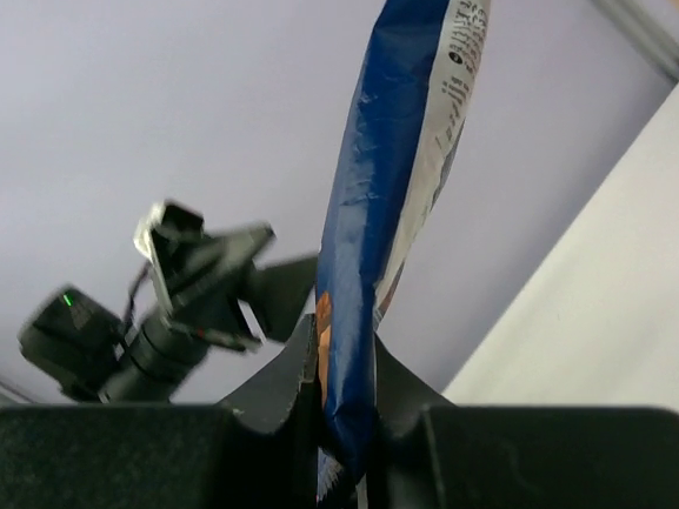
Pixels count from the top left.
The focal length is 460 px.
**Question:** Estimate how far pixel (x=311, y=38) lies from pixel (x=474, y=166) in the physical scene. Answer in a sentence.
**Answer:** From pixel (x=474, y=166) to pixel (x=311, y=38) it is 314 mm.

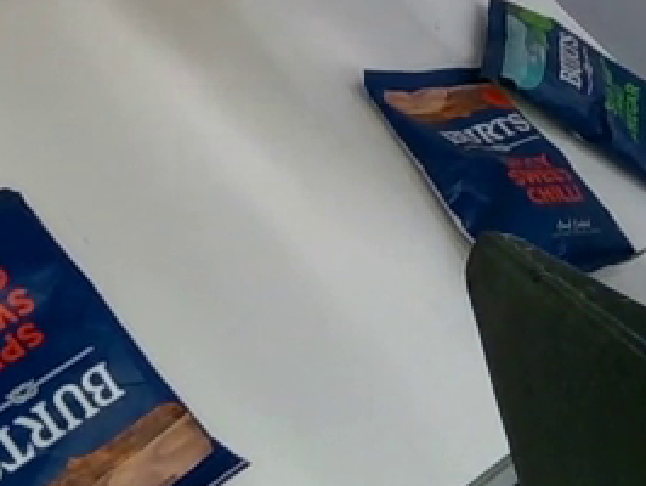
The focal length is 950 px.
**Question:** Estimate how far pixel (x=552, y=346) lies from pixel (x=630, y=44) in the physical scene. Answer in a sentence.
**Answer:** From pixel (x=630, y=44) to pixel (x=552, y=346) it is 906 mm.

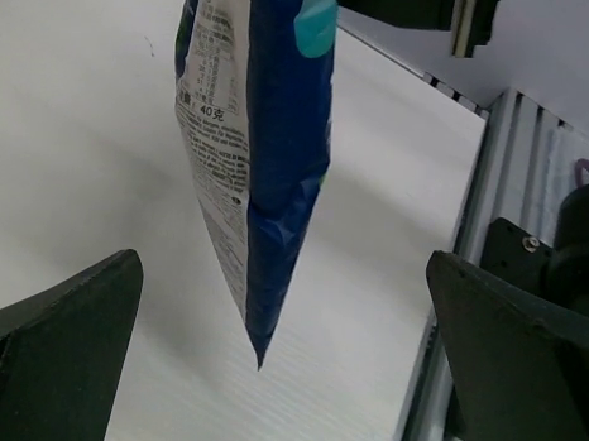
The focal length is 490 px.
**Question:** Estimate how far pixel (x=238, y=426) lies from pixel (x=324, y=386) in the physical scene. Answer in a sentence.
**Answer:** From pixel (x=324, y=386) to pixel (x=238, y=426) it is 60 mm.

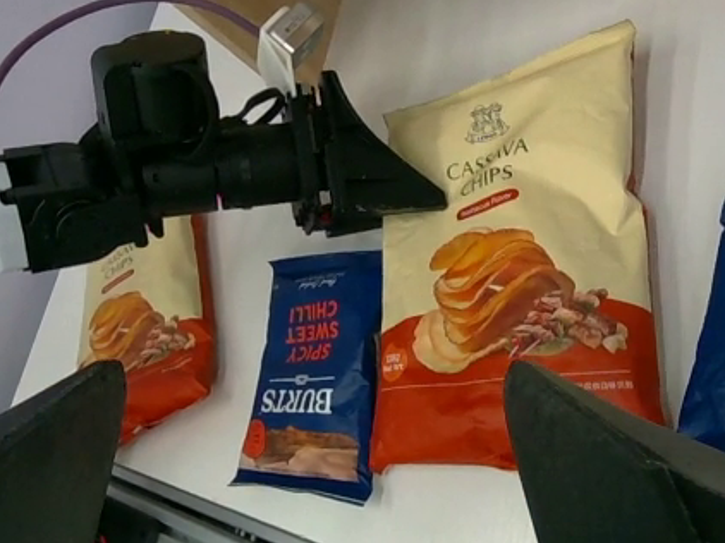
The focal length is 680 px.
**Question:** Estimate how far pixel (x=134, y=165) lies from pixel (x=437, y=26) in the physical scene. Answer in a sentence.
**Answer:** From pixel (x=437, y=26) to pixel (x=134, y=165) it is 317 mm.

